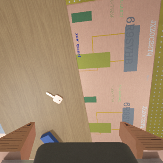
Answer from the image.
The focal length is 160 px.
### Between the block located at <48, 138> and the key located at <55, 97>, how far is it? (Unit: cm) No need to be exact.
Roughly 16 centimetres.

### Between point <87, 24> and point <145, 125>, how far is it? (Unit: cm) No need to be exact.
Roughly 34 centimetres.

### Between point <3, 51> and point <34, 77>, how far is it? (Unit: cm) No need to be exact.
Roughly 11 centimetres.

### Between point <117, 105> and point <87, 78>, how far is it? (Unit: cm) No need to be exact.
Roughly 12 centimetres.

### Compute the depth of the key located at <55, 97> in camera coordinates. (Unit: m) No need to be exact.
0.47 metres, roughly.

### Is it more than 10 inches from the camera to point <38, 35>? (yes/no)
Yes.

